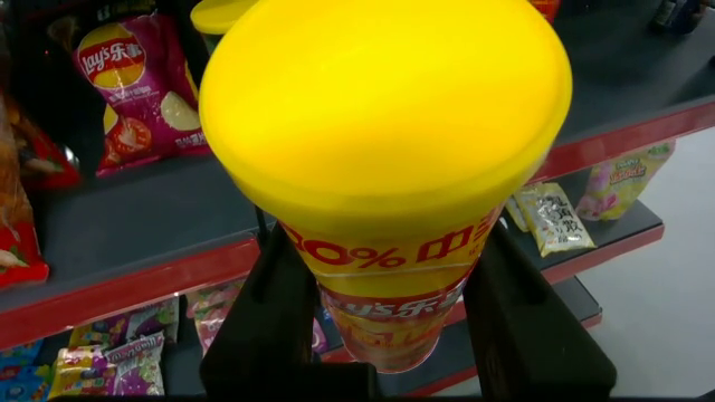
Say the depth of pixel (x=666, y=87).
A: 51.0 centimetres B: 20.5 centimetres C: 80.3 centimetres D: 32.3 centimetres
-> A
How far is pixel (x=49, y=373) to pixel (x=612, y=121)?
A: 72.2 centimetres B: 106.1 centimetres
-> B
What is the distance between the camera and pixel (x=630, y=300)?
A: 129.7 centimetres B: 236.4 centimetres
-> A
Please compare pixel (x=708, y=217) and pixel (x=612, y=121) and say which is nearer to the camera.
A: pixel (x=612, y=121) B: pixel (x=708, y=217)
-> A
